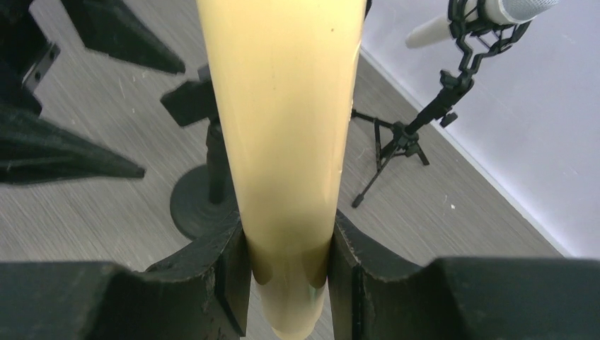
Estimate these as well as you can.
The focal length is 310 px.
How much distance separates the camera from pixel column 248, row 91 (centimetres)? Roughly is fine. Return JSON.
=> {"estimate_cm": 6}
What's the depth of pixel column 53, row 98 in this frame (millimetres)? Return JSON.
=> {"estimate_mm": 402}
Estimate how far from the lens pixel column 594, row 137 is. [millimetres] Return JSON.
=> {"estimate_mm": 437}
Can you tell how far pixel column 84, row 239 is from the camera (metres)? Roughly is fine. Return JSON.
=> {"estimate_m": 0.34}
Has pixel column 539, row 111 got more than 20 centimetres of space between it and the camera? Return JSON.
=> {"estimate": true}
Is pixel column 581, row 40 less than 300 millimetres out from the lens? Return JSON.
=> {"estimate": false}
